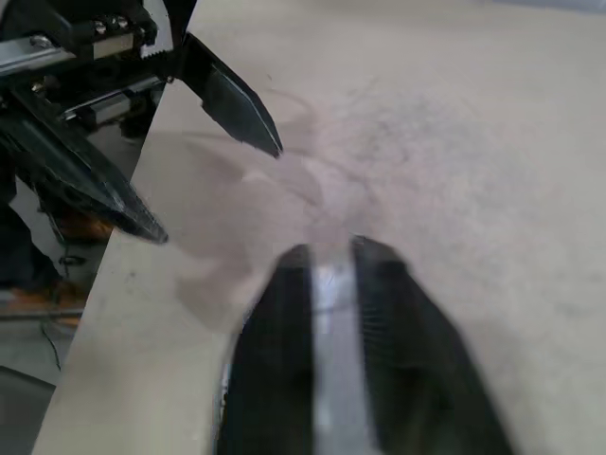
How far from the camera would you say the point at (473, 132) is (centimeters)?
31.6 cm

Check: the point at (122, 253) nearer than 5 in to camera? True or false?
false

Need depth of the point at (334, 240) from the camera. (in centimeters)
22.6 cm

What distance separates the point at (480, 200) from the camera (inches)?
10.2 in

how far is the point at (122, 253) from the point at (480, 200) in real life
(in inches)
9.1 in

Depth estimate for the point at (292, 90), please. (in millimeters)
338 mm

